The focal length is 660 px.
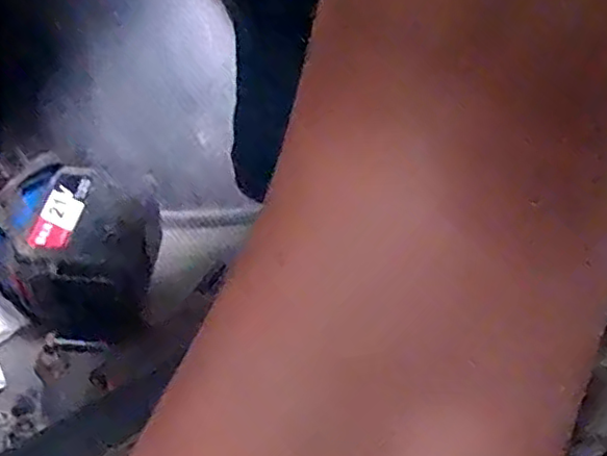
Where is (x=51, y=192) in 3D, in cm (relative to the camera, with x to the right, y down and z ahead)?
(-18.9, -2.7, 48.5)

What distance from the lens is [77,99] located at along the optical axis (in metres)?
0.592

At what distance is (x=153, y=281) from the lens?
53.8 centimetres

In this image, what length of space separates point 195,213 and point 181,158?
0.048m

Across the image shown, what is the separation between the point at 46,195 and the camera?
48.6 cm

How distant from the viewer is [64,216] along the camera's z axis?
1.577ft

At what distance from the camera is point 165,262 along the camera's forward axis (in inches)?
21.40

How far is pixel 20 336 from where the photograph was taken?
19.12 inches

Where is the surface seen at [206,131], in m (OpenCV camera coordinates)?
(-0.085, -0.083, 0.574)

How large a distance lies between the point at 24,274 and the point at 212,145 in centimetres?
20.3

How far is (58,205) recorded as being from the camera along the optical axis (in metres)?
0.483

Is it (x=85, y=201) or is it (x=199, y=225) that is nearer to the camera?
(x=85, y=201)

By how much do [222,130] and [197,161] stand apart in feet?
0.149

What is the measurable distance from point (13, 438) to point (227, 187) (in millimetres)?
270

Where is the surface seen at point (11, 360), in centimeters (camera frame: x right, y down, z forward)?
(-21.8, 9.9, 47.4)

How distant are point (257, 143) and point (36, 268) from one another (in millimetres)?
182

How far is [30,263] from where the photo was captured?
45.4 centimetres

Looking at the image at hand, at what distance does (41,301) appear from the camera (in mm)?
473

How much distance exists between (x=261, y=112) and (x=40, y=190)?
0.186 metres
